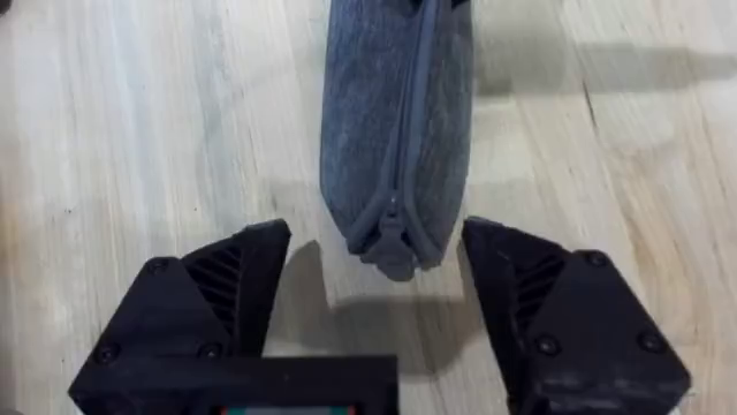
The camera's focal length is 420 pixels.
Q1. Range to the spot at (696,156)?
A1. 259 millimeters

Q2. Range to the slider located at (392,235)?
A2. 204 millimeters

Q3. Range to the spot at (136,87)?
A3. 291 millimeters

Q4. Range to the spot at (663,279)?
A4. 251 millimeters

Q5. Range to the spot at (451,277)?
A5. 259 millimeters

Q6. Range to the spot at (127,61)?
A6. 294 millimeters

